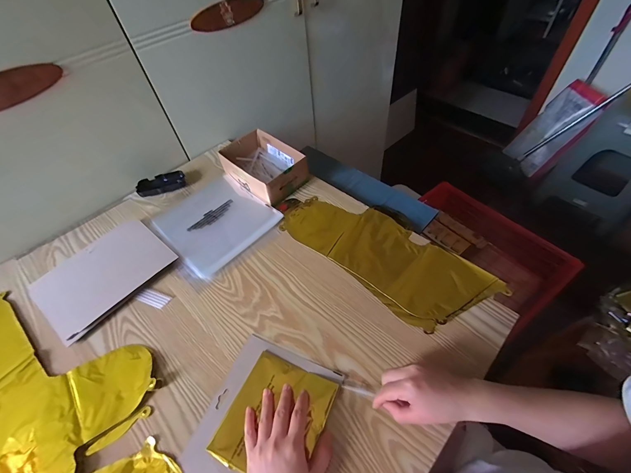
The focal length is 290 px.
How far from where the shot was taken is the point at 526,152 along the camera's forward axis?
1.81 m

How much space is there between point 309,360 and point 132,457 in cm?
26.5

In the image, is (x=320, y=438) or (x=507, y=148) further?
(x=507, y=148)

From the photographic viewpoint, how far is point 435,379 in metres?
0.36

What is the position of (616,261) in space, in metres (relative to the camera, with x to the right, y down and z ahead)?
(1.610, 0.131, 1.564)

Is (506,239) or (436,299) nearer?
(436,299)

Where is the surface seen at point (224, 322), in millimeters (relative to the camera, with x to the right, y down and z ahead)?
(-155, 147, 501)

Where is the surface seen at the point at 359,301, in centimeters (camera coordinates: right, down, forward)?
(7.5, 11.3, 50.6)

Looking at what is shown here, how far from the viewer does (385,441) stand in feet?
1.25

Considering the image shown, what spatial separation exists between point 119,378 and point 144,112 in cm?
58.6

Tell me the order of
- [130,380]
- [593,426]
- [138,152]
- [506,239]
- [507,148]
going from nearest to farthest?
[593,426], [130,380], [138,152], [506,239], [507,148]

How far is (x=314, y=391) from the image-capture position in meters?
0.42

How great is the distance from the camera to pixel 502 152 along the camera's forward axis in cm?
189.9

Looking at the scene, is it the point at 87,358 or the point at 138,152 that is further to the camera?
the point at 138,152

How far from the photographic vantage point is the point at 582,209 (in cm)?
169.4

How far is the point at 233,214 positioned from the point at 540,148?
196.2cm

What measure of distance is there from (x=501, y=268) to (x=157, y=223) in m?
1.06

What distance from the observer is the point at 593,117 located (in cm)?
162.6

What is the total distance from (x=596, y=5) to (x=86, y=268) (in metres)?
2.59

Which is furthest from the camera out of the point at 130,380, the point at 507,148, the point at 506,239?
the point at 507,148

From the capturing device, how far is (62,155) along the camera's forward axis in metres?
0.62

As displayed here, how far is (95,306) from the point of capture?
53.3cm

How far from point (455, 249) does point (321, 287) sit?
690 millimetres
